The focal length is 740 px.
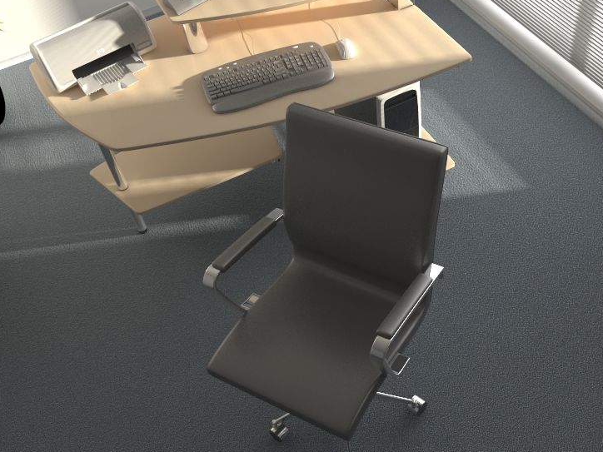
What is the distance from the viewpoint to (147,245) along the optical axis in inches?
129

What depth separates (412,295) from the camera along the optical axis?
1.99 meters

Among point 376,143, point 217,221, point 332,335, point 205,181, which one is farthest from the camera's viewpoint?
point 217,221

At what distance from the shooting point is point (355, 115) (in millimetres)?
3191

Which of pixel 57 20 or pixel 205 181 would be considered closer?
pixel 205 181

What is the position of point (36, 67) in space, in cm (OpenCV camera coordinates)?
(-106, -63, 301)

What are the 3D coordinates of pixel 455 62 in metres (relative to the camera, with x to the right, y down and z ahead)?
(0.55, -0.59, 2.68)

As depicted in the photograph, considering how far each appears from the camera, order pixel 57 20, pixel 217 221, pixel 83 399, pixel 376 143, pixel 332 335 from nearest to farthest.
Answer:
1. pixel 376 143
2. pixel 332 335
3. pixel 83 399
4. pixel 217 221
5. pixel 57 20

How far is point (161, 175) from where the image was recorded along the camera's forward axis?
3161 millimetres

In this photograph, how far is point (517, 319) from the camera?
277cm

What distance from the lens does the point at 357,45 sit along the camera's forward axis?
282cm

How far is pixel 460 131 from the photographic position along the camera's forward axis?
351cm

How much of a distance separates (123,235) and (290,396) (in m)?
1.55

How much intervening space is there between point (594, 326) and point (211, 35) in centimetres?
186

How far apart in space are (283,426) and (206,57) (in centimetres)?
143

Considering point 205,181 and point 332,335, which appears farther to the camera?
point 205,181

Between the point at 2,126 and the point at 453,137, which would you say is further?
the point at 2,126

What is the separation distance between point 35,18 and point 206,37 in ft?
6.04

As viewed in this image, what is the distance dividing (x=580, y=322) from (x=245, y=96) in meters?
1.49

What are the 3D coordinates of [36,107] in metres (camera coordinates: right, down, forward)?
(-1.44, -0.64, 4.08)

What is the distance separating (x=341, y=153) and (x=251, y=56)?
914 mm

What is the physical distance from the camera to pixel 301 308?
2.30 m

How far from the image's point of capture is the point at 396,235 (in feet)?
6.90
